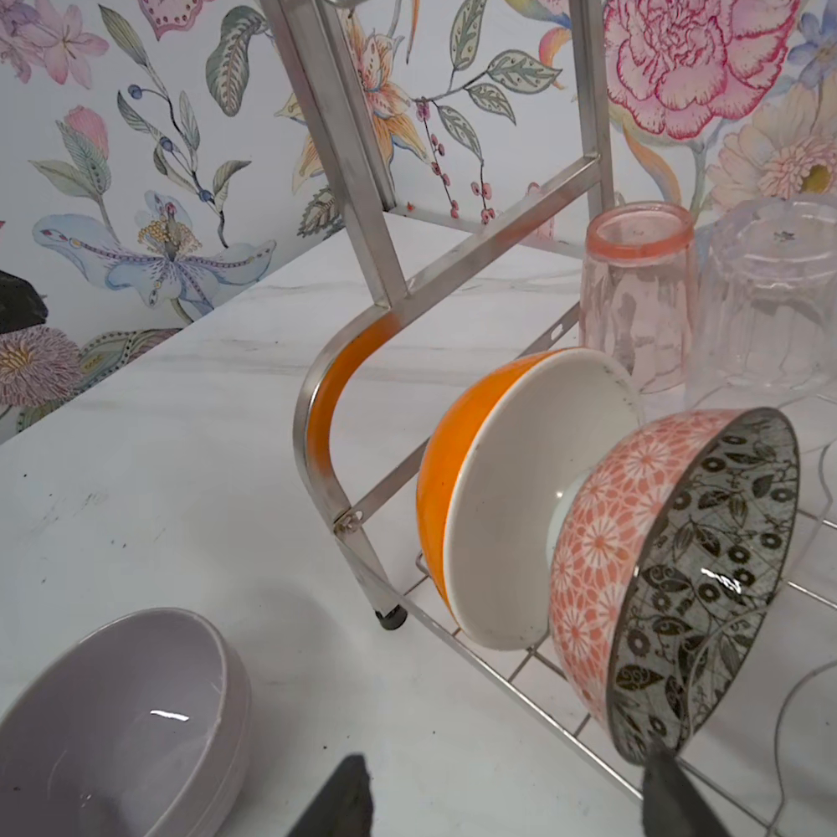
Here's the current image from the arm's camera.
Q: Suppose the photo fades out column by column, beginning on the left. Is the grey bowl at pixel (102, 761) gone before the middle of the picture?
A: yes
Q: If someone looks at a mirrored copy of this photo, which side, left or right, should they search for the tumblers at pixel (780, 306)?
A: left
